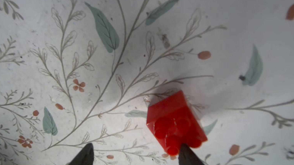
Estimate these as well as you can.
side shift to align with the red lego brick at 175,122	right: 1 inch
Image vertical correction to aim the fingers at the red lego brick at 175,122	up
